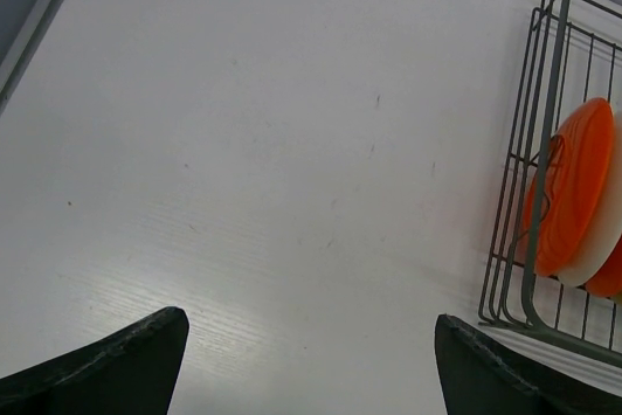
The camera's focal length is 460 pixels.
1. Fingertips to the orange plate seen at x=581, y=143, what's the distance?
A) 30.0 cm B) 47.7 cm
A
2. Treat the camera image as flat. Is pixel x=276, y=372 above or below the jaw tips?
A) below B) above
A
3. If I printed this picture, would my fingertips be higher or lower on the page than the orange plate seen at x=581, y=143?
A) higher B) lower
B
